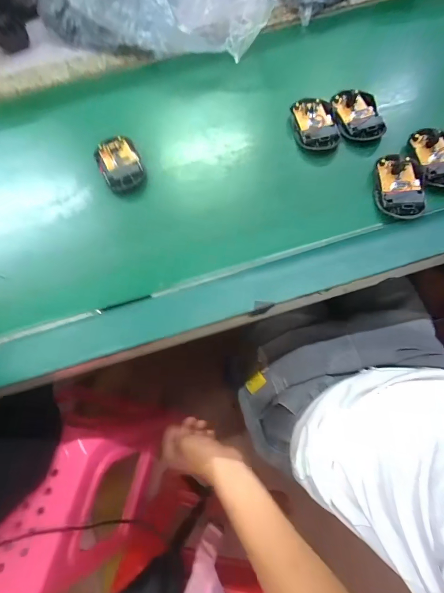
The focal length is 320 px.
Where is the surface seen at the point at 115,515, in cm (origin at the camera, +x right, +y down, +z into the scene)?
(-31.1, 64.2, 92.4)

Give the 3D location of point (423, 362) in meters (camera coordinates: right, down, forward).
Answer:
(0.313, 0.102, 0.489)

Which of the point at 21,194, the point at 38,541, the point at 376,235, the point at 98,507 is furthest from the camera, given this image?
the point at 98,507

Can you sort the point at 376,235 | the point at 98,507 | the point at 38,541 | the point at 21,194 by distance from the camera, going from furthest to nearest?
the point at 98,507 > the point at 38,541 > the point at 21,194 > the point at 376,235

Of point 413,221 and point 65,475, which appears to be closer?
point 413,221

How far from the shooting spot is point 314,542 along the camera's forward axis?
0.671m

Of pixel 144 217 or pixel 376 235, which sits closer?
pixel 376 235

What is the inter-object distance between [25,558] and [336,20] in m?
1.061

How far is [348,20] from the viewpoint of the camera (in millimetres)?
525

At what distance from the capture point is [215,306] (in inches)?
14.63

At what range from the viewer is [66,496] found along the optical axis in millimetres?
569

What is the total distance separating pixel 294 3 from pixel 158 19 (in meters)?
0.234

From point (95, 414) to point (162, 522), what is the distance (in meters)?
0.342

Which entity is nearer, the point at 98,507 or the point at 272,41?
the point at 272,41

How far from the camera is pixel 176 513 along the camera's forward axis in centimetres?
76.3

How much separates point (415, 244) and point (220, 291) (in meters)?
0.227

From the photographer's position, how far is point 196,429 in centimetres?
50.2

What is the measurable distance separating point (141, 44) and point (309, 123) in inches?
12.10

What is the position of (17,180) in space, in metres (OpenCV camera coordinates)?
(-0.310, -0.175, 0.478)

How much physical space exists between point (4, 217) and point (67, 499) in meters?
0.494

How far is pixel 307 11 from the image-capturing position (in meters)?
0.520

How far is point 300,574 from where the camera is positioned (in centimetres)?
32.6

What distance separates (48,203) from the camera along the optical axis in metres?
0.498
